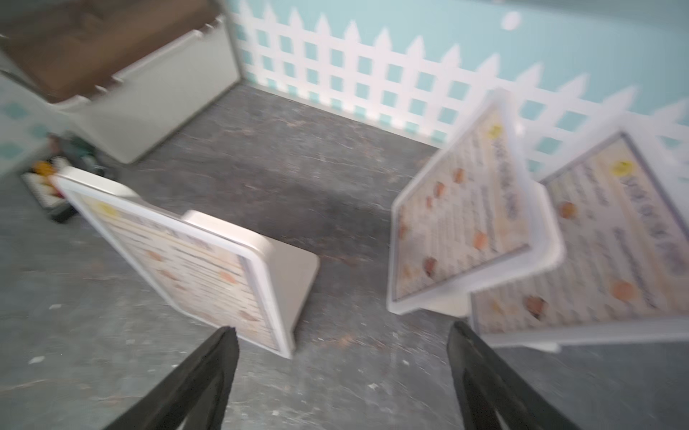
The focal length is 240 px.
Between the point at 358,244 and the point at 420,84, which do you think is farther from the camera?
the point at 420,84

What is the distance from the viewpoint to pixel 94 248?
0.370m

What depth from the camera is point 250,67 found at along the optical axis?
1.968 ft

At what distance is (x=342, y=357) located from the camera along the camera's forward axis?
30.0cm

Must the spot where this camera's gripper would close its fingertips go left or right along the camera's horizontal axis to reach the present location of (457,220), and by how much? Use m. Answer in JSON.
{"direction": "right", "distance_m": 0.117}

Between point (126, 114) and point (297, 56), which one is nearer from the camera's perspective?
point (126, 114)

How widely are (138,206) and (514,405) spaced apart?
20.8 cm

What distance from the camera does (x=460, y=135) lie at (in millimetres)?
279

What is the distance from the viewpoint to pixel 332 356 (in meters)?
0.301

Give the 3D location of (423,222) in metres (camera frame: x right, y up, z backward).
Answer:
(0.106, -0.017, -0.302)

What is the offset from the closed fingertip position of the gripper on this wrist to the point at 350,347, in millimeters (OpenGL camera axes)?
(14, -113, -210)

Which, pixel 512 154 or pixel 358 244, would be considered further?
pixel 358 244

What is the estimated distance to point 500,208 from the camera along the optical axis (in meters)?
0.192

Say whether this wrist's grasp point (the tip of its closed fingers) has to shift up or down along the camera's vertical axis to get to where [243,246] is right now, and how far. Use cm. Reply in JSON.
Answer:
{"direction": "up", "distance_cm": 2.9}

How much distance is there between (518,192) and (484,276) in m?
0.065

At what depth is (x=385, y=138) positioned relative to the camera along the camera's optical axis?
19.66 inches

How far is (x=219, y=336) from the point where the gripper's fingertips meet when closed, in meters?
0.045

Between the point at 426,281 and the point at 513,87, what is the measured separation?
1.162 ft

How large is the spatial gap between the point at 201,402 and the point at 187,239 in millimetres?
111

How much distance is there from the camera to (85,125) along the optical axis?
1.229 ft

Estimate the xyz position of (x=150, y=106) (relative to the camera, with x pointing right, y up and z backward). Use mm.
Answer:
(-340, 172, -434)

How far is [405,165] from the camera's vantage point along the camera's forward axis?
462 mm

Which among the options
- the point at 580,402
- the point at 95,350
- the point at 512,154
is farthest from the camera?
the point at 95,350

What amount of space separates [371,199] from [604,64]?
36.8 cm

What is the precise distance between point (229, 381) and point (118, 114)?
49.1 cm

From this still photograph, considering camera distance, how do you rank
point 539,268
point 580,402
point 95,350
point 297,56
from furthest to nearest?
point 297,56, point 95,350, point 580,402, point 539,268

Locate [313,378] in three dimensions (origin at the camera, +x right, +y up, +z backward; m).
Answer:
(-0.031, -0.190, -0.289)
